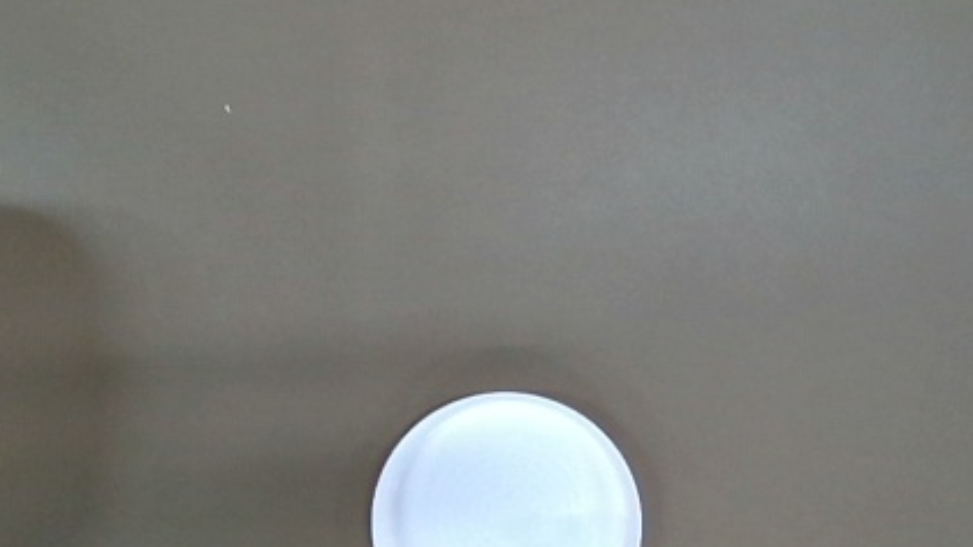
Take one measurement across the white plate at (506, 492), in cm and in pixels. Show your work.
Real size: about 18.4 cm
Edges: (374, 523), (640, 523)
Size in pixels = 640 - 374 = 266 px
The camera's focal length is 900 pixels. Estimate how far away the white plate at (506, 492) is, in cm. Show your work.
Depth = focal length * real size / size in pixels = 900 * 18.4 / 266 = 62.3 cm
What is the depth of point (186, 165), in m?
0.609
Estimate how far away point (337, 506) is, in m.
0.627
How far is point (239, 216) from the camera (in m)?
0.611
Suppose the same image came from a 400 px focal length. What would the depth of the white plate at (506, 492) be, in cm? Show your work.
Depth = focal length * real size / size in pixels = 400 * 18.4 / 266 = 27.7 cm
